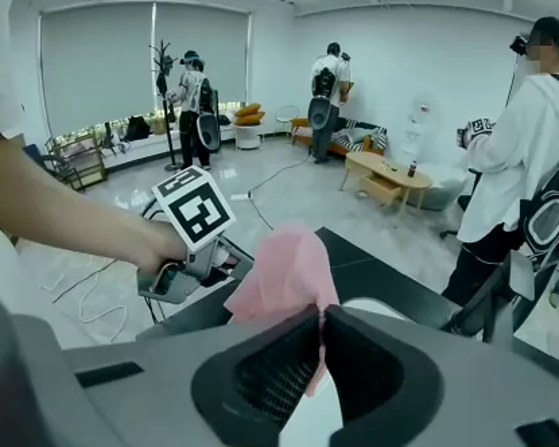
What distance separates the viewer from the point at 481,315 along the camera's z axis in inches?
8.21

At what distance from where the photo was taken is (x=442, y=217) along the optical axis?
69.36 inches

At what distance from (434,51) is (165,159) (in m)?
4.43

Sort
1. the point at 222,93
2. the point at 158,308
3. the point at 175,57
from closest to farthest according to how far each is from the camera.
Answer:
the point at 158,308 → the point at 175,57 → the point at 222,93

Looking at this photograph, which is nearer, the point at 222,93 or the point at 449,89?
the point at 449,89

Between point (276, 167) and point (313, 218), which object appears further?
point (276, 167)

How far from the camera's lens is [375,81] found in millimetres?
2506

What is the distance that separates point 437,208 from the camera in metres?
1.85

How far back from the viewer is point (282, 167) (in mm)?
2822

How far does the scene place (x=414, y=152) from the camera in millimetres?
2303

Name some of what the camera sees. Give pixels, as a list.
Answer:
- cloth [283, 263]

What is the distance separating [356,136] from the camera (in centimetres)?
264.2

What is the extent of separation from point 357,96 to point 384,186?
220.2 cm

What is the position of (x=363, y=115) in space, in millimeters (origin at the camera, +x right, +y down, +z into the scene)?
(1340, -1818, 2890)

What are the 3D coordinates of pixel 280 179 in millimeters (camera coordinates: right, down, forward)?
(9, -546, 2517)

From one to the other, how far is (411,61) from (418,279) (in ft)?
9.85

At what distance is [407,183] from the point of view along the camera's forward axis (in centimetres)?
146.5

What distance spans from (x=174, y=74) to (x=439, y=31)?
13.169 feet
